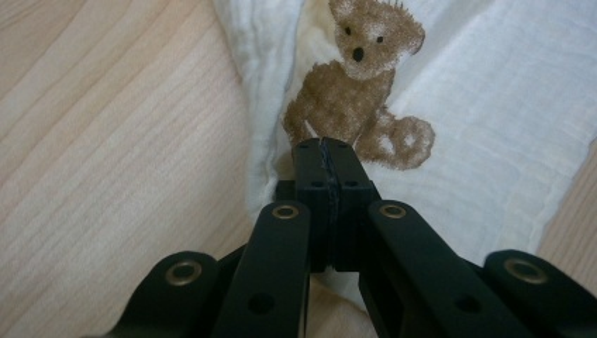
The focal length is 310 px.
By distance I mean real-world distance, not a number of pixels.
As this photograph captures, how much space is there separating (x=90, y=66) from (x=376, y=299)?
0.130 m

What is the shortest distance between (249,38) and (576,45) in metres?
0.145

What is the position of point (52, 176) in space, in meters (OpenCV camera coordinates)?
(-0.086, 0.003, 0.106)

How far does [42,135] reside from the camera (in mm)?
109

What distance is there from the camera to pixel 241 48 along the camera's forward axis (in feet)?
0.403

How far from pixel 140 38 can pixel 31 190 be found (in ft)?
0.225

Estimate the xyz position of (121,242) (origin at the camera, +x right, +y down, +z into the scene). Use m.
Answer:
(-0.059, 0.025, 0.102)

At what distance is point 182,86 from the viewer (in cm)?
11.8

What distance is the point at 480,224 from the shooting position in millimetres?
112

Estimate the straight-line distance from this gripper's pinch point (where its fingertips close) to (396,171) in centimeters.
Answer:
2.7

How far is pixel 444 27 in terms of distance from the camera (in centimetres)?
13.3

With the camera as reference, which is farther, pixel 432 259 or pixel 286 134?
pixel 286 134

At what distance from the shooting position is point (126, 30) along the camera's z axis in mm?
123

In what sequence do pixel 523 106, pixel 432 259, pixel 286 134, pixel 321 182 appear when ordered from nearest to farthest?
pixel 432 259
pixel 321 182
pixel 286 134
pixel 523 106

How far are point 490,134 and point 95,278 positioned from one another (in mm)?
153

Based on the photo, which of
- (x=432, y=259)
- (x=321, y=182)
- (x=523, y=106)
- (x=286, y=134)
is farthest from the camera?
(x=523, y=106)

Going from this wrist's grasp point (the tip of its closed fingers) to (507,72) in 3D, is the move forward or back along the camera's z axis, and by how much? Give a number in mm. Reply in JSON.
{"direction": "forward", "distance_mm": 18}

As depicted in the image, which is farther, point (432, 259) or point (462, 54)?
point (462, 54)

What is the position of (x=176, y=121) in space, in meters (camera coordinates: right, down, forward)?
(-0.046, -0.018, 0.114)

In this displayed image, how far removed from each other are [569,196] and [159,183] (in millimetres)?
155

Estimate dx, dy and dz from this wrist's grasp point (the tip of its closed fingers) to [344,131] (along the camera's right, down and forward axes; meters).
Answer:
(0.008, -0.016, 0.006)

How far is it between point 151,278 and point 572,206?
0.146 m

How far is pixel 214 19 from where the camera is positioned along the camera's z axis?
0.416ft

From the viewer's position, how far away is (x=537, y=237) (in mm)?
112

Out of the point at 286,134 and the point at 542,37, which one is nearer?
the point at 286,134

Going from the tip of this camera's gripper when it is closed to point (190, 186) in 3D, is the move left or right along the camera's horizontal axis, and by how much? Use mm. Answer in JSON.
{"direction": "left", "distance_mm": 48}

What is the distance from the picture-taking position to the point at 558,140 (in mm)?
124
